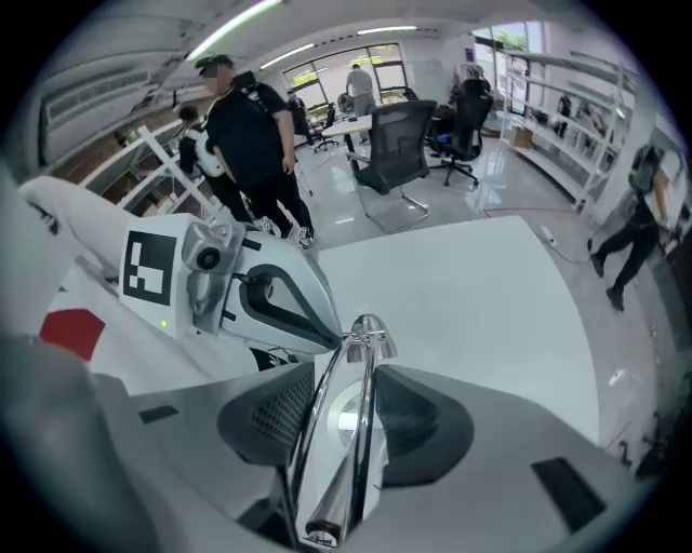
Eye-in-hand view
The distance from the camera to the white table @ x=476, y=304 is 0.27 m.
The camera is separated from the spot at pixel x=333, y=177 by 2.42 m.
Seen from the camera, the spot at pixel x=327, y=150 lies at a depth of 3.28 m.
From the spot at pixel x=324, y=183 to the spot at pixel x=426, y=191 it is 1.56 m.
From the look of it, the spot at pixel x=426, y=191 is 1.69 m from the camera.
In camera coordinates, the spot at pixel x=207, y=314 has a depth of 0.11 m.
